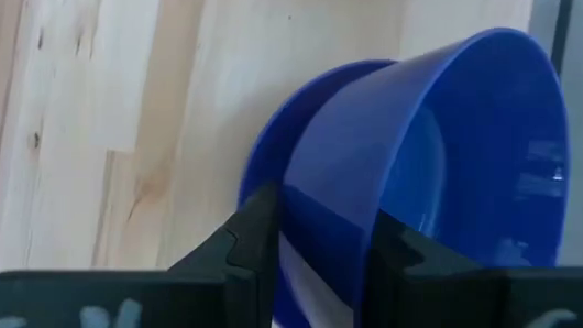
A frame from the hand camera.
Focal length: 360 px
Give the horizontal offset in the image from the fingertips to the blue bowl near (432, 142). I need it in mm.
right: 62 millimetres
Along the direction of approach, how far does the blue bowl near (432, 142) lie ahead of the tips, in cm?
about 4.8 centimetres
